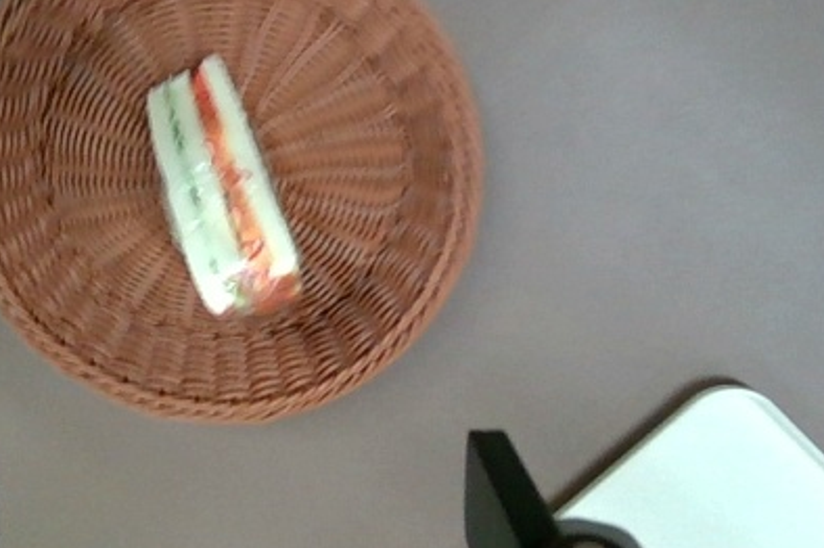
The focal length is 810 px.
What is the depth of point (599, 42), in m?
0.48
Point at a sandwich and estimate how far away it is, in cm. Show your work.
Pixel: (222, 189)
Edge pixels: (170, 209), (266, 173)
Apparent size = √((266 − 170)² + (209 − 173)²) = 103 px
Physical size ≈ 5.2 cm
Distance from the camera = focal length × physical size ÷ apparent size = 810 × 5.2 ÷ 103 = 40.9 cm
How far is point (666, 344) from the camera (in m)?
0.52
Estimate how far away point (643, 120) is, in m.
0.49
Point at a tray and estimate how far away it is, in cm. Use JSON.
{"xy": [747, 480], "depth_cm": 53.5}
